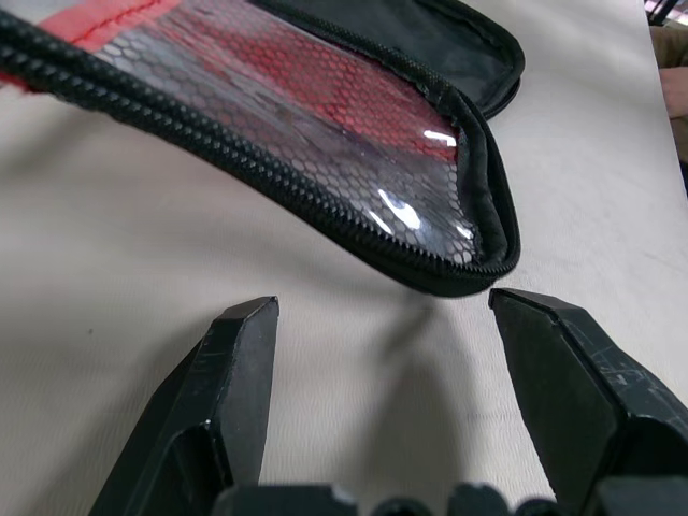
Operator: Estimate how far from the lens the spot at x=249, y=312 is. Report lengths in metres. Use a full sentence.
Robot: The spot at x=249, y=312 sits 0.088 m from the camera.
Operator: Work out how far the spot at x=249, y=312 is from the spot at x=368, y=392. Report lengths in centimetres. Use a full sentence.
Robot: From the spot at x=249, y=312 to the spot at x=368, y=392 it is 3.5 cm.
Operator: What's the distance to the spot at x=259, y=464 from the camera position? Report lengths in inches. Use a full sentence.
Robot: The distance from the camera to the spot at x=259, y=464 is 3.3 in.
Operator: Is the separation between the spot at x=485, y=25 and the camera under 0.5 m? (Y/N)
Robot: Y.
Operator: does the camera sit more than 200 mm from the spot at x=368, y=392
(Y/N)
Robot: N.
